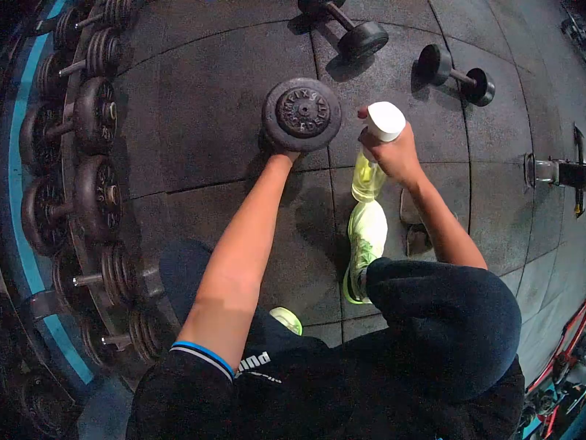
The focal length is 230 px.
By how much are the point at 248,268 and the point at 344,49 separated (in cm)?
63.7

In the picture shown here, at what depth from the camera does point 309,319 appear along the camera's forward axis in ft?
2.306

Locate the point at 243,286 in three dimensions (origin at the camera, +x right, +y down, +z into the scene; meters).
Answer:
(-0.067, 0.090, 0.293)

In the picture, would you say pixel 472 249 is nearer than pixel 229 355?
No

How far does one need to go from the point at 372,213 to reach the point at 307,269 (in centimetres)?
25.2

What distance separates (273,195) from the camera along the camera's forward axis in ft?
1.211

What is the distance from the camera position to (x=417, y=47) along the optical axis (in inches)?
19.29

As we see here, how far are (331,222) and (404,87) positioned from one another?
478 mm

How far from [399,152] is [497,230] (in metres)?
0.744

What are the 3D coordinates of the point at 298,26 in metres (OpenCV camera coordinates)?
(0.010, -0.593, 0.506)

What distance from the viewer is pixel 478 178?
0.588 metres

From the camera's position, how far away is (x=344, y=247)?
64.7 centimetres

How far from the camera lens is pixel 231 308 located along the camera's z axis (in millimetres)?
248

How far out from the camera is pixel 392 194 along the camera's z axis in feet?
2.035

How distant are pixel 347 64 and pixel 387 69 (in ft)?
0.419

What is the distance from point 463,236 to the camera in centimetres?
28.7

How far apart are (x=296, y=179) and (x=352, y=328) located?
0.538m

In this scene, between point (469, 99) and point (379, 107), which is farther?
point (469, 99)

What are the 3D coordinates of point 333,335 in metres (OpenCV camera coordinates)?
(0.141, 0.409, 0.719)

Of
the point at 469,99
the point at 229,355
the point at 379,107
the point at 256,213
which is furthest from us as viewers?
the point at 469,99

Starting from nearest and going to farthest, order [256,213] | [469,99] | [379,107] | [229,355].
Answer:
[229,355] < [379,107] < [256,213] < [469,99]

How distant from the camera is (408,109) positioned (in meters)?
0.549
